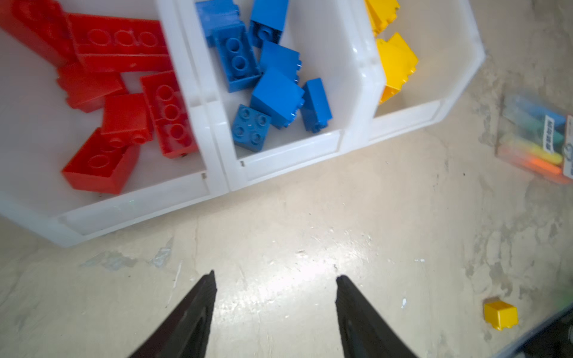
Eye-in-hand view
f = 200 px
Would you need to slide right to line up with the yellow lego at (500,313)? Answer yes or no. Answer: yes
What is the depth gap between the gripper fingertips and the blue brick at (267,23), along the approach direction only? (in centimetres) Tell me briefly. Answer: Approximately 15.8 cm.
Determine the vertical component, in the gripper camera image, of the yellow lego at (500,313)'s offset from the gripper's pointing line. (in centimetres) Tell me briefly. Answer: I'd say 16.3 cm down.
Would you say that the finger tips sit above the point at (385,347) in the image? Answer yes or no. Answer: Yes.
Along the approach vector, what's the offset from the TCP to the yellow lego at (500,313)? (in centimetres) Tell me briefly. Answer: 8.1 cm forward.
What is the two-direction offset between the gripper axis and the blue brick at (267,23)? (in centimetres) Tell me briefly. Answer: Shift it 0.6 cm to the left and 12.0 cm up.
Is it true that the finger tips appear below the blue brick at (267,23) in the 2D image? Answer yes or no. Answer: Yes.
